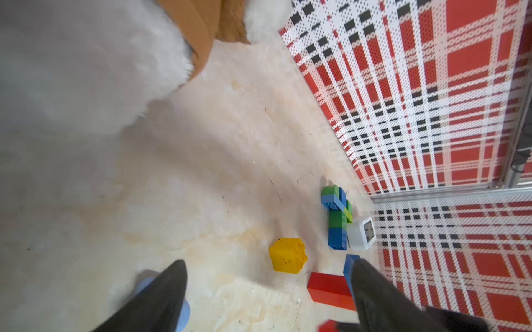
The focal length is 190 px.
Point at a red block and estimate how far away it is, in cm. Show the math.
Position in the image: (327, 287)
Edge pixels: (330, 304), (336, 275)
Apparent span = sqrt((336 - 330)^2 + (304 - 275)^2) = 30 px
Actual span: about 4.7 cm
Distance from the camera = focal length * actual span / apparent span = 190 * 4.7 / 30 = 29.8 cm
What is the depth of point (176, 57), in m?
0.119
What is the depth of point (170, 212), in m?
0.176
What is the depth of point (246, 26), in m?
0.141
